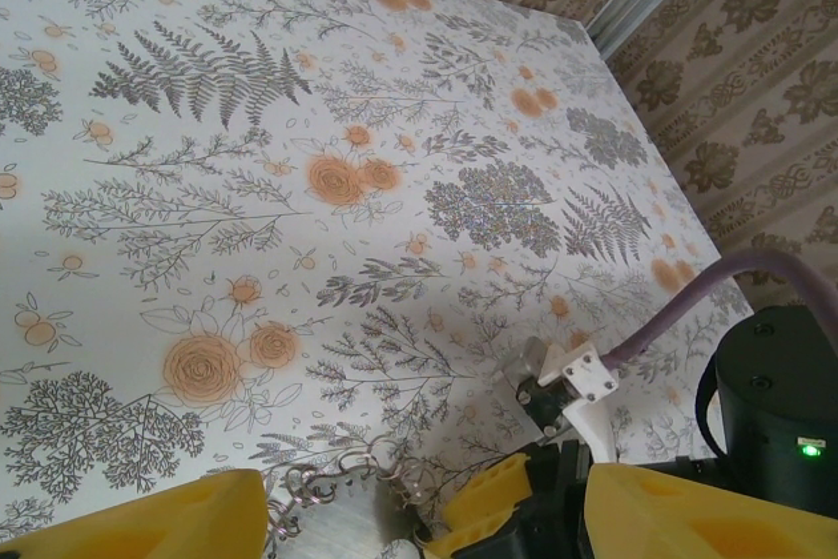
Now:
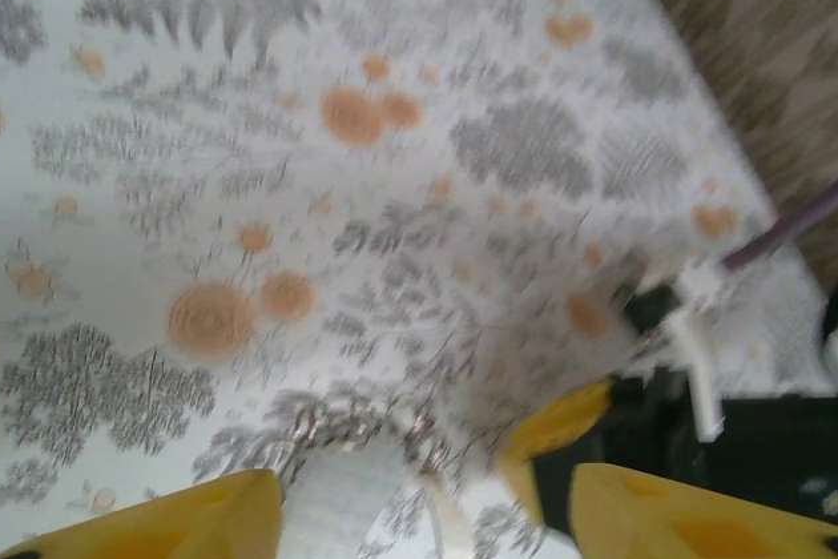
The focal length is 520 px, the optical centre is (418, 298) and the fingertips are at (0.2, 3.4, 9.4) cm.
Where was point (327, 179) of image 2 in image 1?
[312, 237]
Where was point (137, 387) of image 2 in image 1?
[131, 431]
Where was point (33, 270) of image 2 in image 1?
[40, 322]
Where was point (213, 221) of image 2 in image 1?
[206, 276]
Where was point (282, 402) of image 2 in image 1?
[266, 445]
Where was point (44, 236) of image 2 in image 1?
[51, 290]
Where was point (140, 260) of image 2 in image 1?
[138, 312]
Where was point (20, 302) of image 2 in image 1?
[26, 351]
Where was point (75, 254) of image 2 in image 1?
[78, 307]
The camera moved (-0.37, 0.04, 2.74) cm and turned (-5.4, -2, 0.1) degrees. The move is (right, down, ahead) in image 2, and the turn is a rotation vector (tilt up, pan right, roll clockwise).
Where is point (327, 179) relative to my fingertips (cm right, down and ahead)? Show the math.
Same point in image 1: (312, 237)
Lens distortion: small
Corrected for the turn = (312, 237) rotated by (5.4, 2, -0.1) degrees = (329, 187)
Shift in y = 187 - 179 = 8 px, too small to triangulate
Depth by eye ≈ 32.7 cm
Right of the camera = (x - centre x) × depth / focal length = (327 - 418) × 32.7 / 520 = -5.7 cm
Down from the camera = (y - centre y) × depth / focal length = (179 - 298) × 32.7 / 520 = -7.5 cm
From the fingertips = (right, down, depth) - fingertips = (-5.7, -7.5, 32.7) - (0.2, 3.4, 9.4) = (-5.9, -10.9, 23.3) cm
Between the fingers? no
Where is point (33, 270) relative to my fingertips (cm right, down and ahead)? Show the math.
Same point in image 1: (40, 322)
Lens distortion: small
Corrected for the turn = (40, 322) rotated by (5.4, 2, -0.1) degrees = (67, 274)
Shift in x = 67 - 33 = 34 px
Pixels from centre = 67 - 418 = -351 px
Depth = (focal length × move right - pixels from centre × move ahead) / shift = (520 × (-0.37) - (-351) × 2.74) / 34 = (-192.4 - (-961.74)) / 34 = 769.34 / 34 = 22.6 cm
Right of the camera ≈ -16.9 cm
Down from the camera ≈ -1.2 cm
From the fingertips = (right, down, depth) - fingertips = (-16.9, -1.2, 22.6) - (0.2, 3.4, 9.4) = (-17.1, -4.6, 13.2) cm
Between the fingers? no
